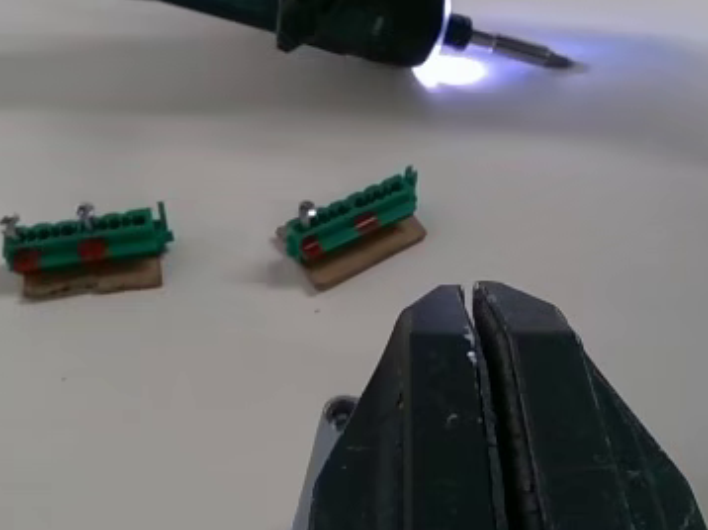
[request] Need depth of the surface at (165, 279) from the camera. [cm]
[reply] 24.9
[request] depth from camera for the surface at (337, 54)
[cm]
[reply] 31.5
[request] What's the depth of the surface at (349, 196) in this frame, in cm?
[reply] 25.6
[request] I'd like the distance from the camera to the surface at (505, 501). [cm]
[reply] 6.5
